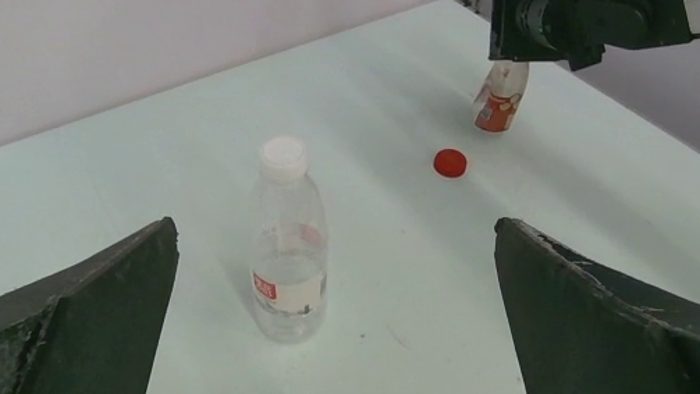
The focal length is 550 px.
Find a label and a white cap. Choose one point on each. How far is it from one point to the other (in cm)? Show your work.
Label: pixel (285, 300), depth ≈ 44.9 cm
White cap: pixel (283, 156), depth ≈ 36.5 cm
Difference across the image ≈ 11.7 cm
Depth difference = 44.9 - 36.5 = 8.4 cm
Total distance = √(difference across the image² + depth difference²) = √(11.7² + 8.4²) = 14.4 cm
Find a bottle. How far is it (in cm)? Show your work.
Location: (288, 255)
Edge pixels: (255, 238), (328, 240)
Apparent size = √((328 - 255)² + (240 - 238)²) = 73 px
Physical size ≈ 5.7 cm
Depth = focal length × physical size / apparent size = 550 × 5.7 / 73 = 42.9 cm
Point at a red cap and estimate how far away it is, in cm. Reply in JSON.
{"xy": [450, 163], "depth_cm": 66.7}
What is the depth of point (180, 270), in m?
0.558
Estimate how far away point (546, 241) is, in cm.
12.3
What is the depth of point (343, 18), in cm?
87.8
